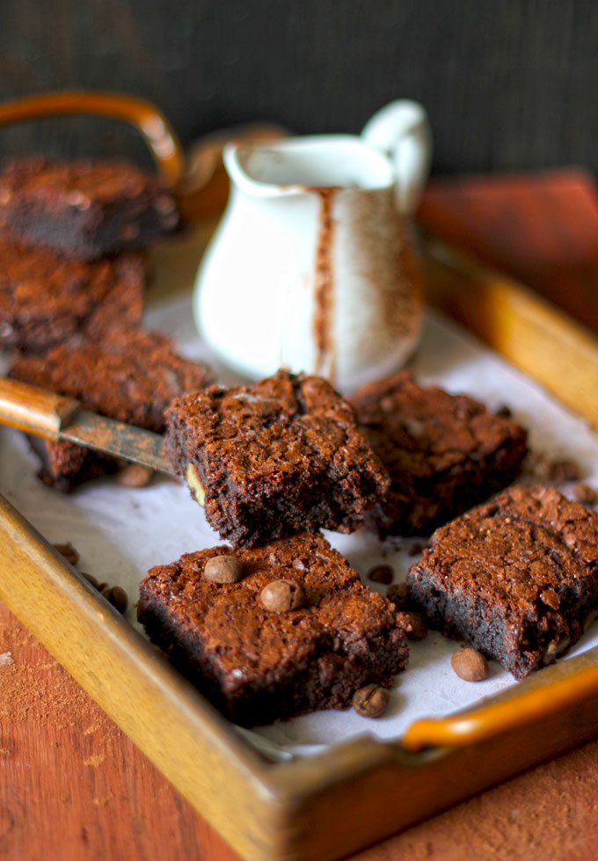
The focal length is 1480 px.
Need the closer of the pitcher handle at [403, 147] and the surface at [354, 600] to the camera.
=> the surface at [354, 600]
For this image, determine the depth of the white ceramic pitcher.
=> 0.482 metres
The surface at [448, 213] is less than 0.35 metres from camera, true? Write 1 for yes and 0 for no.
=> 0
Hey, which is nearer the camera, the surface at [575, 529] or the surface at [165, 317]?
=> the surface at [575, 529]
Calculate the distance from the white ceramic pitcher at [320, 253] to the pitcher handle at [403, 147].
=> 0.072 metres
